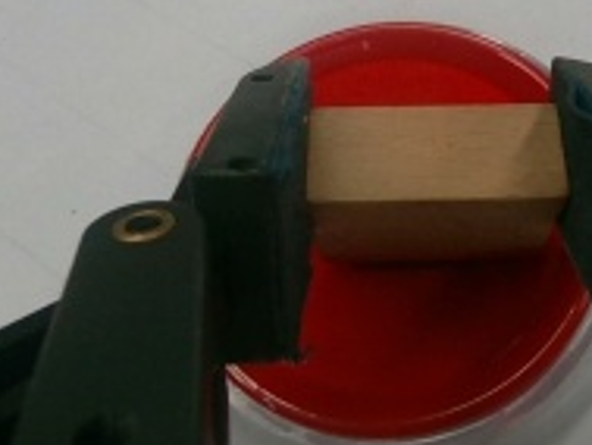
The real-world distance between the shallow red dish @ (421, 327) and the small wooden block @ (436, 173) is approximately 3.5 centimeters.
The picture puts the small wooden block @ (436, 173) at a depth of 8.3 centimeters.
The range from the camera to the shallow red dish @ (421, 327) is 10.9 centimeters.
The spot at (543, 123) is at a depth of 8.3 centimeters.
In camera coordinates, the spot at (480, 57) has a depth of 12.3 centimeters.
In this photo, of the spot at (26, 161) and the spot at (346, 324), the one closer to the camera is the spot at (346, 324).
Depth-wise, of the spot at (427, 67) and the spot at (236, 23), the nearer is the spot at (427, 67).
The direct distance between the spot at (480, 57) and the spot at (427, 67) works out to 1.0 centimeters.
